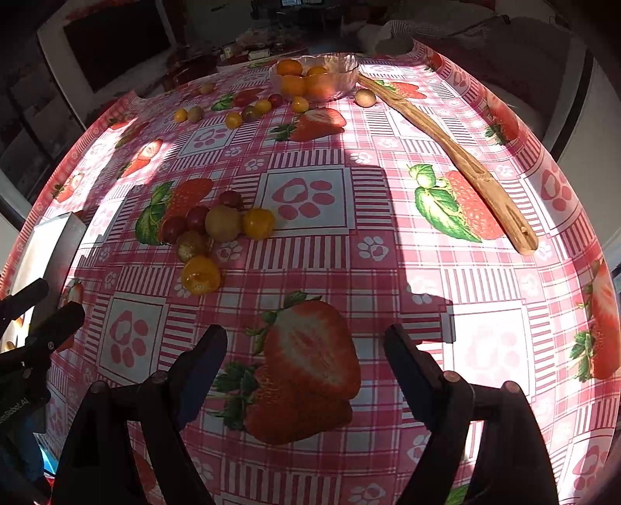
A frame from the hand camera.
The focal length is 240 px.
Q1. If the true camera distance of the smooth round orange fruit seen at (285, 67) were mistakenly recorded as the distance of the yellow cherry tomato seen at (259, 222), would the recorded value for the yellow cherry tomato seen at (259, 222) be too high or too low?
A1. too high

Q2. To stretch a string straight from the camera to one object, which needs the longer string, the smooth round orange fruit seen at (285, 67) or the yellow cherry tomato seen at (259, 222)?
A2. the smooth round orange fruit

